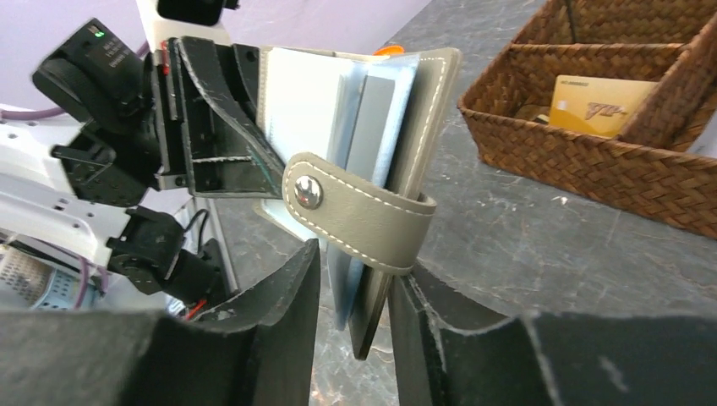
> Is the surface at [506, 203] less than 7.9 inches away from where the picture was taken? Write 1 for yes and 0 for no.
0
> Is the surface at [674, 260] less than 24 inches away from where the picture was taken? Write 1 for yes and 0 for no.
1
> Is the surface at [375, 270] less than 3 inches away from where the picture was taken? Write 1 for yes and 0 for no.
0
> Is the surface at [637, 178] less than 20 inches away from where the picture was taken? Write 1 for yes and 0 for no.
1
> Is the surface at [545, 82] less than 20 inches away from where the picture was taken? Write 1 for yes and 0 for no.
1
